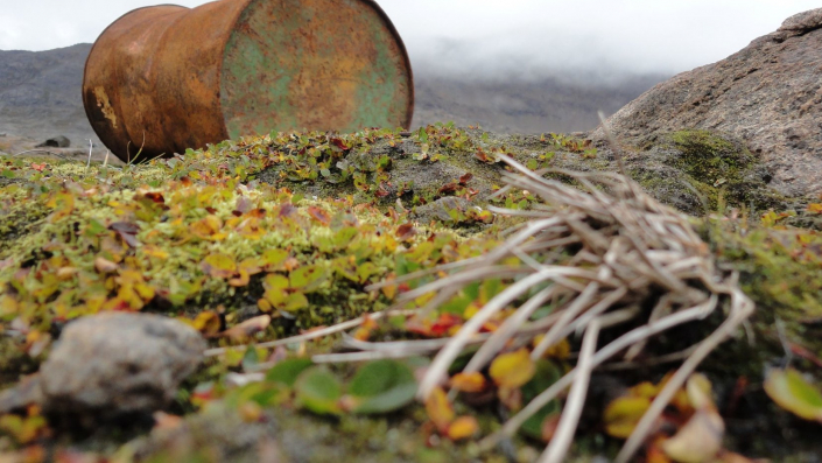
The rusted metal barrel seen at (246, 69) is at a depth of 175.4 cm.
